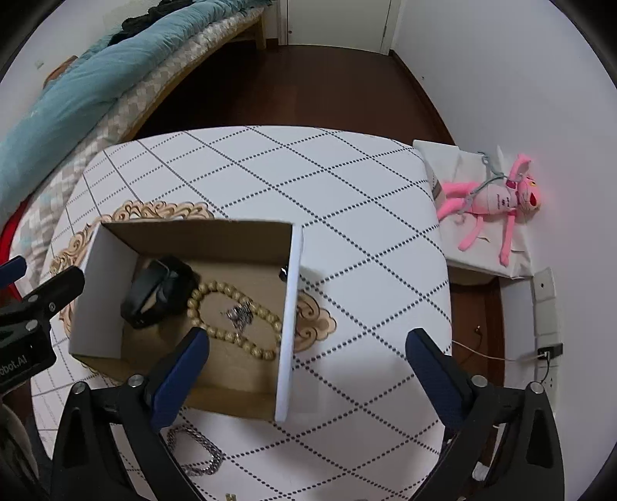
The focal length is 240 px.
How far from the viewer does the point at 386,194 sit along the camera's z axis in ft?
0.79

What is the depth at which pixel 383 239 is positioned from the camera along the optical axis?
0.22m

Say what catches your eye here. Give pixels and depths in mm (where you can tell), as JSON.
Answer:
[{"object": "table", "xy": [347, 193], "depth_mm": 238}, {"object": "open cardboard box", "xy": [287, 328], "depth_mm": 122}, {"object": "beige bead bracelet", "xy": [231, 332]}, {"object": "silver chain", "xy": [201, 451]}, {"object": "black watch", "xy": [154, 297]}, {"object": "pink plush toy", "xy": [498, 204], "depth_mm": 466}]

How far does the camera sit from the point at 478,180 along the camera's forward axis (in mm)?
554

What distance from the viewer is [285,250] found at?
176 millimetres

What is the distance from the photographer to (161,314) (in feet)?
0.54

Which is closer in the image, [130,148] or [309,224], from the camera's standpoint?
[309,224]

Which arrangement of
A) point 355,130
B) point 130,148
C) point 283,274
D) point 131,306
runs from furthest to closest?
point 355,130
point 130,148
point 283,274
point 131,306

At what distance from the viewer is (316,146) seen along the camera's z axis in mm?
262

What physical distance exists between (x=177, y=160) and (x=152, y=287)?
0.19 meters

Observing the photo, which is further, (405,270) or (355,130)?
(355,130)

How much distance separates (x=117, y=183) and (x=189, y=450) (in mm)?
337

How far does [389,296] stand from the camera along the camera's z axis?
19.9cm

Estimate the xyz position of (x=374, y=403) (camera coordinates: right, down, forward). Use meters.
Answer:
(0.056, 0.117, 0.166)

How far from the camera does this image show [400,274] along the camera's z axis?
207 mm

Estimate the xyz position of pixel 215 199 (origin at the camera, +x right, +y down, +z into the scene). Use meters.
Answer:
(-0.096, -0.066, 0.232)

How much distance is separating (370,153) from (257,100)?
1.03 metres

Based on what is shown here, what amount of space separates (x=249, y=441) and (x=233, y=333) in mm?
96
